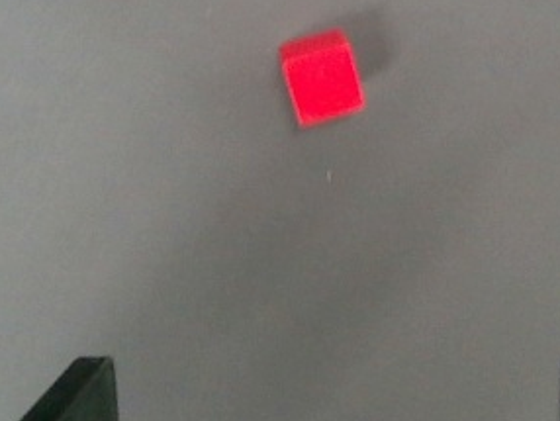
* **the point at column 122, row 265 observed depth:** 46 centimeters
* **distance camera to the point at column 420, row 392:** 52 centimeters
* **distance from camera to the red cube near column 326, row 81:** 38 centimeters
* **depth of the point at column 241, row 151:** 43 centimeters
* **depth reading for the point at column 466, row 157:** 44 centimeters
